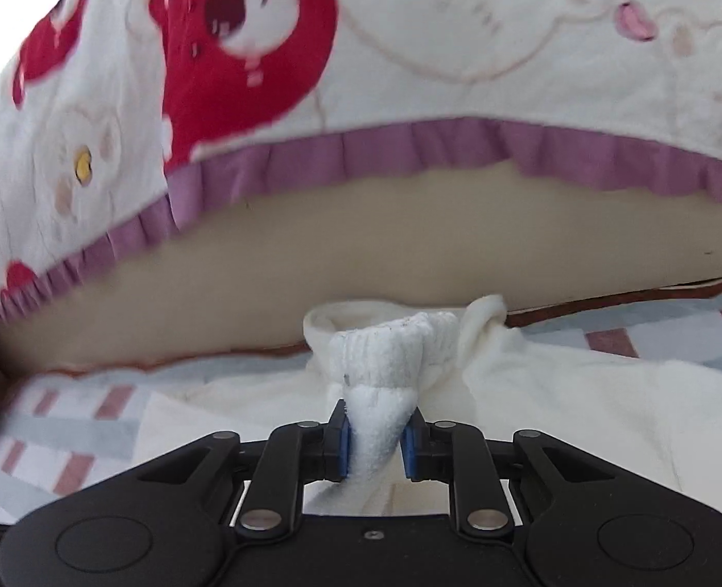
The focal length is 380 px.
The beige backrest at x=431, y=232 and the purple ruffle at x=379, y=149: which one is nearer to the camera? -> That would be the purple ruffle.
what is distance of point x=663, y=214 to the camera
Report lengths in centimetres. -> 28.4 cm or so.
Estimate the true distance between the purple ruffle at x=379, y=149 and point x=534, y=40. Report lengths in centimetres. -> They're about 15.4 cm apart.
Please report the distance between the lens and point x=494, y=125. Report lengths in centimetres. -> Estimated at 26.8 cm.
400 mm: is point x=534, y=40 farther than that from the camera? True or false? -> false
